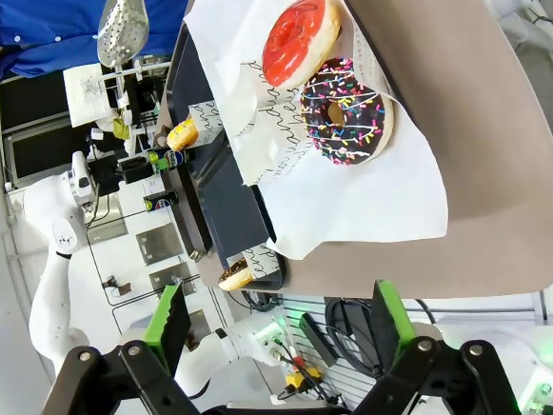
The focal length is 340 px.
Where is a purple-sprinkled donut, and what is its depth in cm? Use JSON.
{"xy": [348, 115], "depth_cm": 27.2}
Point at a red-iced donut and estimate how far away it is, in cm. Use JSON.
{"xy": [301, 41], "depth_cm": 26.4}
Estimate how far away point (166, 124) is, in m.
1.003
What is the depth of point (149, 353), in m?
0.088
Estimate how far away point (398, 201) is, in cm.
26.2
